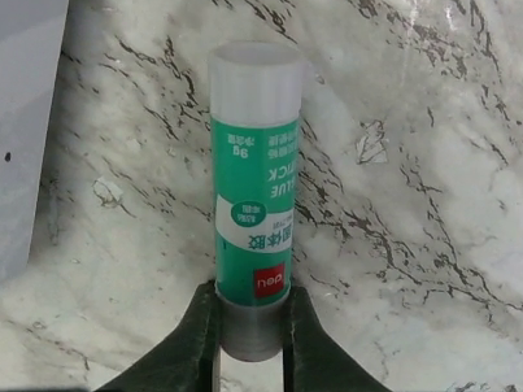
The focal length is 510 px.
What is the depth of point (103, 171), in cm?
13.0
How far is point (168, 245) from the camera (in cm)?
14.2
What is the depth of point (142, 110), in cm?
12.1
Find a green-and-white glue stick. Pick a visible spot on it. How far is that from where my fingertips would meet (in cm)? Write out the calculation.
Where the fingertips would meet: pixel (261, 297), depth ~ 14.9 cm
Green-and-white glue stick: pixel (256, 78), depth ~ 9.7 cm
Forward = object depth - fingertip depth = 9.7 - 14.9 = -5.2 cm
Right of the fingertips ~ 0.1 cm
Down from the fingertips ~ -4.8 cm
Total distance = sqrt(forward**2 + right**2 + down**2) = sqrt((-5.2)**2 + 0.1**2 + (-4.8)**2) = 7.1 cm
